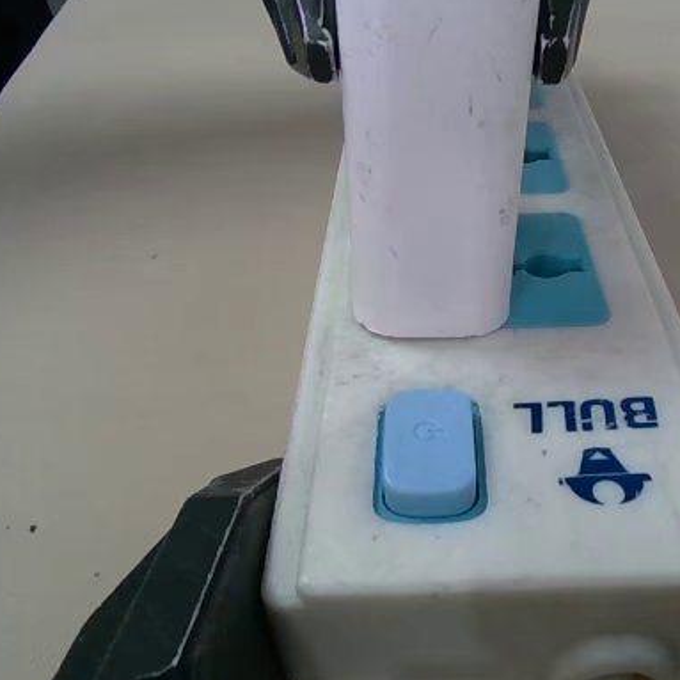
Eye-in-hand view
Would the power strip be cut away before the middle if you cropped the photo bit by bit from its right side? yes
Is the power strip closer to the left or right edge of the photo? right
